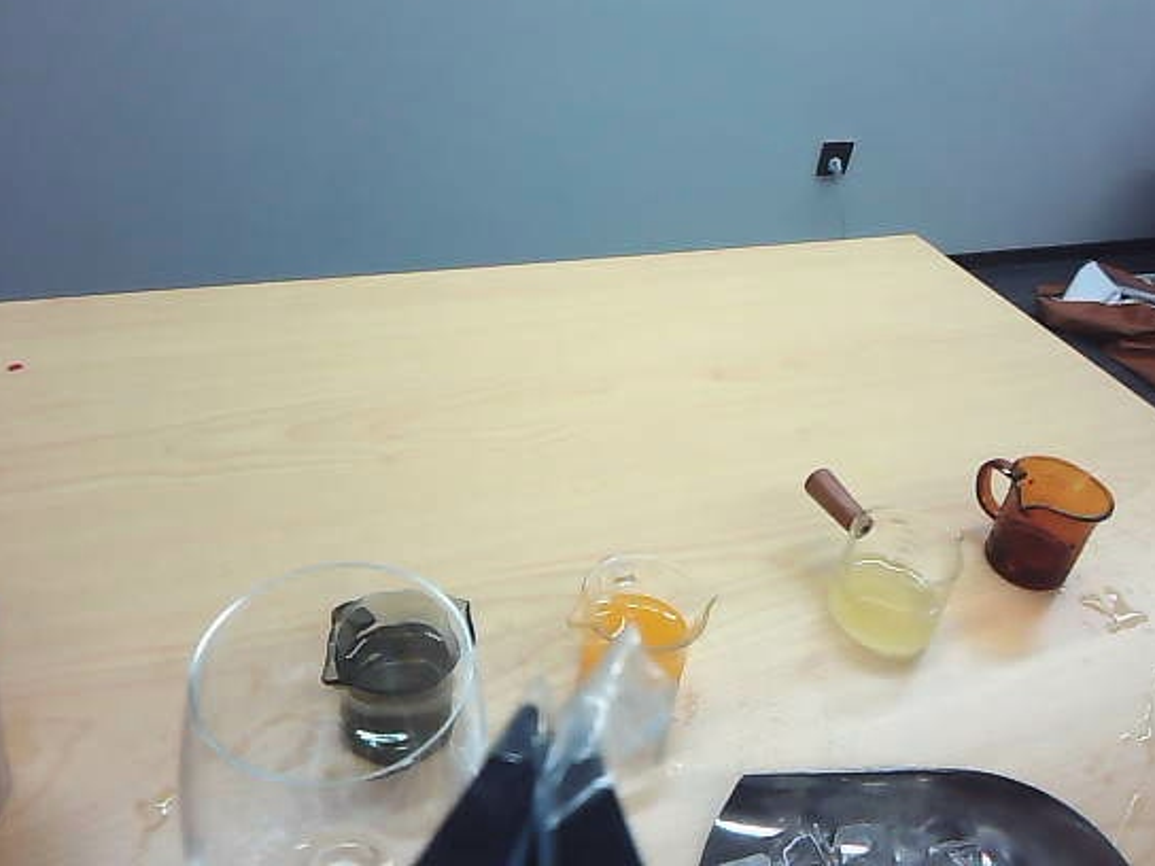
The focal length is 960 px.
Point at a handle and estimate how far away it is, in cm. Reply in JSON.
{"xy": [824, 489], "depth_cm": 56.6}
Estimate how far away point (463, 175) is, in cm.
198.4
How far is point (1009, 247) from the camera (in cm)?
290.4
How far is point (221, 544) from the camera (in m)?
0.520
